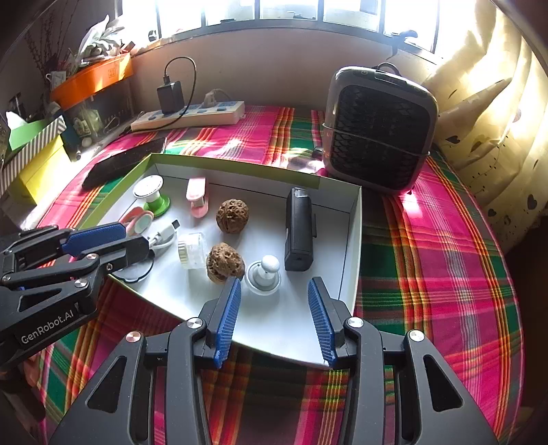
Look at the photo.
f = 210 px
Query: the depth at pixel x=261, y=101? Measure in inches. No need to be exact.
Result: About 17 in
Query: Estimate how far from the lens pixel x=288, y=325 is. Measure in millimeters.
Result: About 134 mm
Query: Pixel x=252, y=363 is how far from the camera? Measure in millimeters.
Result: About 117 mm
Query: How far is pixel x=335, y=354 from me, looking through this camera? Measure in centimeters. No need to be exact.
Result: About 7 cm
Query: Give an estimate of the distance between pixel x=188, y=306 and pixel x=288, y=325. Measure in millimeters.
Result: About 74 mm
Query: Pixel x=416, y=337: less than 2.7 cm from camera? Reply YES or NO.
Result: NO
